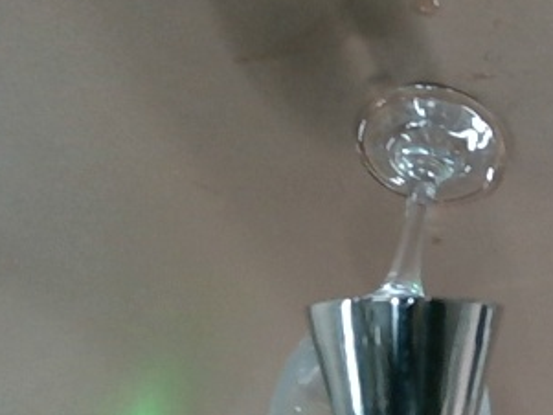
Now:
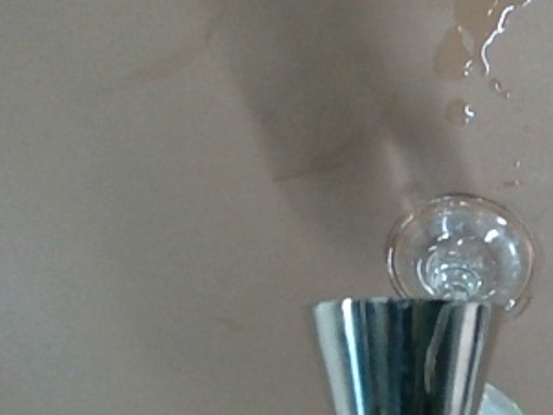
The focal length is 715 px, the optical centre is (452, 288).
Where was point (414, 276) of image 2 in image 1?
[383, 158]
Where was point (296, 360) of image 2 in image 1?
[275, 223]
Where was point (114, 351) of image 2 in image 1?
[99, 207]
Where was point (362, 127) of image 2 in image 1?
[324, 14]
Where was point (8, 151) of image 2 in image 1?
out of view
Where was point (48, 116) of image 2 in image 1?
out of view
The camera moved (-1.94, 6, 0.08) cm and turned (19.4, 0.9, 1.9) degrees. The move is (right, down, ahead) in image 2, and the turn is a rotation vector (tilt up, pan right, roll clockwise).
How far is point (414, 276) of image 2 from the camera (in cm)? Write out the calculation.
Same point in image 1: (383, 158)
Lens distortion: small
Without the rotation = (383, 158) rotated by (-19.4, -0.9, -1.9) degrees = (372, 405)
Parallax in y = 405 - 276 = 129 px
Pixels from centre = 405 - 288 = 117 px
Depth = (focal length * move down - pixels from centre * move ahead) / parallax = (715 * 6 - 117 * 0.08) / 129 = (4290 - 9.36) / 129 = 4280.64 / 129 = 33.2 cm
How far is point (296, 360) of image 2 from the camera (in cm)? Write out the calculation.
Same point in image 1: (275, 223)
Lens distortion: small
Without the rotation = (275, 223) rotated by (-19.4, -0.9, -1.9) degrees = (260, 476)
Parallax in y = 476 - 360 = 116 px
Pixels from centre = 476 - 288 = 188 px
Depth = (focal length * move down - pixels from centre * move ahead) / parallax = (715 * 6 - 188 * 0.08) / 116 = (4290 - 15.04) / 116 = 4274.96 / 116 = 36.9 cm
